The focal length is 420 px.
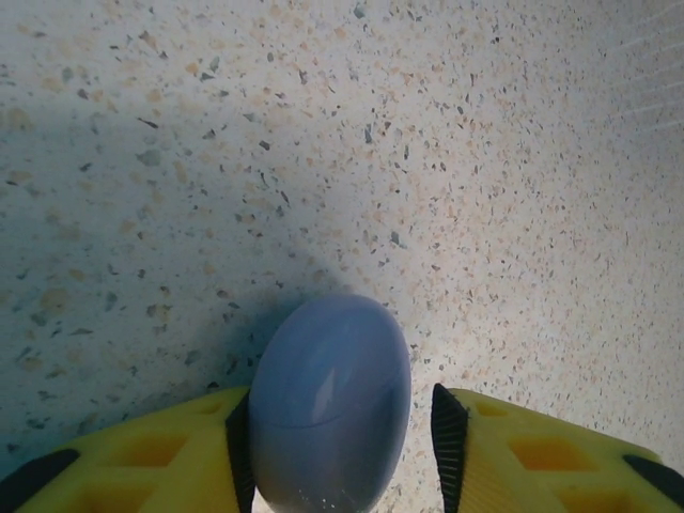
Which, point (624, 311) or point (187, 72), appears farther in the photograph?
point (624, 311)

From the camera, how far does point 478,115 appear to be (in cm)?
15.7

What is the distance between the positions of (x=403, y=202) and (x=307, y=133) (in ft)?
0.127

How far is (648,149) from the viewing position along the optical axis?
272mm

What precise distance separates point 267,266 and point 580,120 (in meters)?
0.192

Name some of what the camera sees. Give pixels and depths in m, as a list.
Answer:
- speckled beige tabletop (481,159): 0.157 m

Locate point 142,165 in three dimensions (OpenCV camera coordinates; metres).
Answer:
(-0.041, -0.019, 0.085)

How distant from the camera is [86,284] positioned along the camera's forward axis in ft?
0.257

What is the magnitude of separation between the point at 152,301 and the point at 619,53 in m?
0.292

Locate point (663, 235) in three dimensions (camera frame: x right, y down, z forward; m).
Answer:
(0.222, -0.014, 0.284)

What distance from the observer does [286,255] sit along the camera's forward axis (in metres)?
0.105

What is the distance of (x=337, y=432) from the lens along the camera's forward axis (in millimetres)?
78

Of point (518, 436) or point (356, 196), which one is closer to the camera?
point (518, 436)

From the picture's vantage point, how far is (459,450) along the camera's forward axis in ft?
0.251

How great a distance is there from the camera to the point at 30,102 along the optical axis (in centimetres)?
7.4

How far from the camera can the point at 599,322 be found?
0.709 feet

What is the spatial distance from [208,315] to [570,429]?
7.3cm

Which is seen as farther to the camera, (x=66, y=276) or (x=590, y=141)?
(x=590, y=141)
